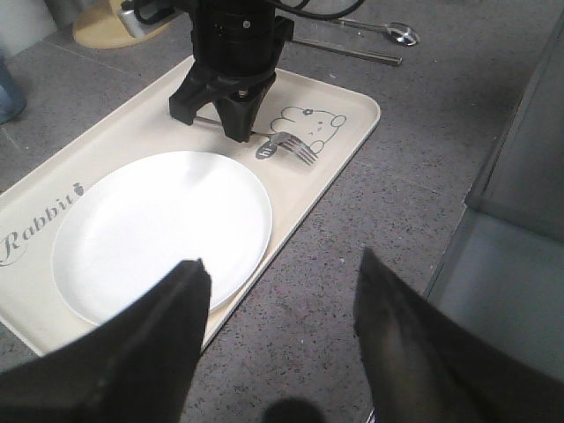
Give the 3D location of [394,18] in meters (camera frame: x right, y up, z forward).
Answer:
(0.154, 0.238, 0.599)

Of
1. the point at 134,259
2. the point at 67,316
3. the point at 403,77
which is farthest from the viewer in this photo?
the point at 403,77

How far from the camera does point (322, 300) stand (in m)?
0.332

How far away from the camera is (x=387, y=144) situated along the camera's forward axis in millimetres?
438

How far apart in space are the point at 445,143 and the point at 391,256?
0.484 feet

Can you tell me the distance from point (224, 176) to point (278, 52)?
12.4 centimetres

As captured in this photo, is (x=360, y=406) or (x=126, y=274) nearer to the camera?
(x=360, y=406)

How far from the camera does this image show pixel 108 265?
363 mm

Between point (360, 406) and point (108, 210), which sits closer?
point (360, 406)

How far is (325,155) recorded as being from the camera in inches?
17.02

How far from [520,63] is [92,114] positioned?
1.658 feet

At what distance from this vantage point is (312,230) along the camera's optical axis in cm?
37.6

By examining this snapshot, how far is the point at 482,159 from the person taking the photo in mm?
413

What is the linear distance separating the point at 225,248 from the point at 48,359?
29.5cm

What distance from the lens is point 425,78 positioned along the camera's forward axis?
504mm

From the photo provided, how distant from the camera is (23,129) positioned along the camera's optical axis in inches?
19.97

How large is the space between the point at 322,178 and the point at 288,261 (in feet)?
0.312

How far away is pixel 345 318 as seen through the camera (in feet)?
1.052

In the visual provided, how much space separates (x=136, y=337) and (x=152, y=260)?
0.299 metres

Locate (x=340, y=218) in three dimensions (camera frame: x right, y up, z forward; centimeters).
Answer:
(5.1, -2.4, 38.1)

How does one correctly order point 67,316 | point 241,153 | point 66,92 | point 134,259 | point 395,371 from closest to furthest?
point 395,371 → point 67,316 → point 134,259 → point 241,153 → point 66,92

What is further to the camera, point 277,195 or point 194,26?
point 277,195

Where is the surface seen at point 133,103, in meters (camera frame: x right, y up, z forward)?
(-0.174, 0.103, 0.507)
